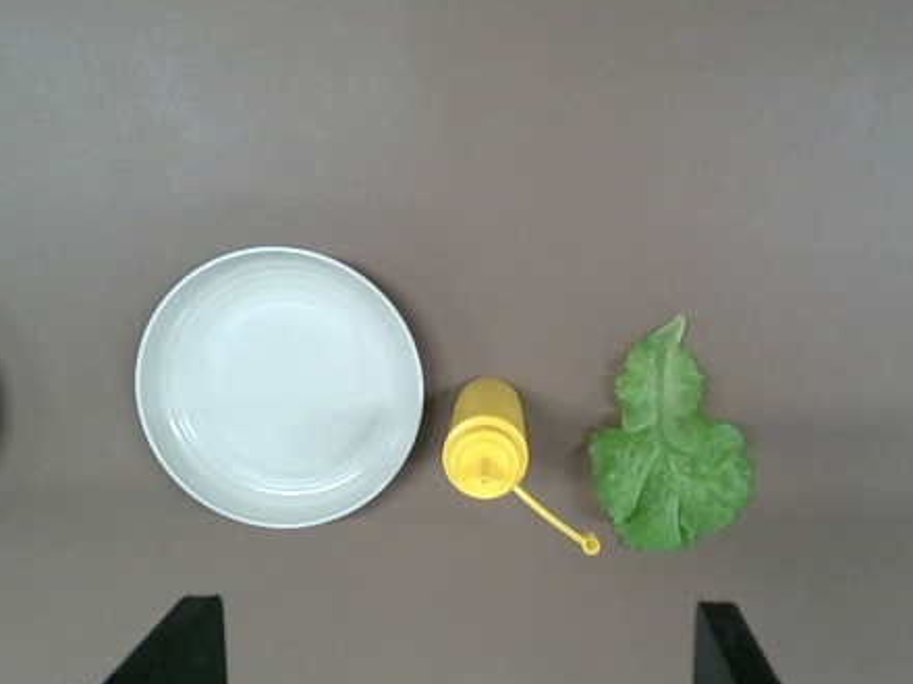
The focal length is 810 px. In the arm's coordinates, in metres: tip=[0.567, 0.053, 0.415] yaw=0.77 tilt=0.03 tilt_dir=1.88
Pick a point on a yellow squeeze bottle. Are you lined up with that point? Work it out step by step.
Yellow squeeze bottle: at (484, 459)
Spot straight below the gripper: (492, 358)
Error right in the image ≈ -0.003 m
Error up in the image ≈ -0.036 m
Image right, in the arm's axes = (cos(yaw), sin(yaw)) = (cos(0.77), sin(0.77)) = (0.718, 0.696)
Image up, in the arm's axes = (-sin(yaw), cos(yaw)) = (-0.696, 0.718)
Move = error right × image right + error up × image up = -0.003 × (0.718, 0.696) + (-0.036) × (-0.696, 0.718) = (0.023, -0.028) m
New position = tip + move = (0.567, 0.053) + (0.023, -0.028) = (0.590, 0.025) m
Length of the move = √(0.023² + (-0.028)²) = 0.036 m
Lined up (within 0.02 m)? 0.036 ≥ 0.02, so no
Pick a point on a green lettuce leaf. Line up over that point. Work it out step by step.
Green lettuce leaf: at (673, 471)
Spot straight below the gripper: (492, 358)
Error right in the image ≈ 0.129 m
Error up in the image ≈ -0.084 m
Image right, in the arm's axes = (cos(yaw), sin(yaw)) = (cos(0.77), sin(0.77)) = (0.718, 0.696)
Image up, in the arm's axes = (-sin(yaw), cos(yaw)) = (-0.696, 0.718)
Move = error right × image right + error up × image up = 0.129 × (0.718, 0.696) + (-0.084) × (-0.696, 0.718) = (0.151, 0.029) m
New position = tip + move = (0.567, 0.053) + (0.151, 0.029) = (0.718, 0.082) m
Length of the move = √(0.151² + 0.029²) = 0.154 m
Lined up to begin with (within 0.02 m)? 0.154 ≥ 0.02, so no
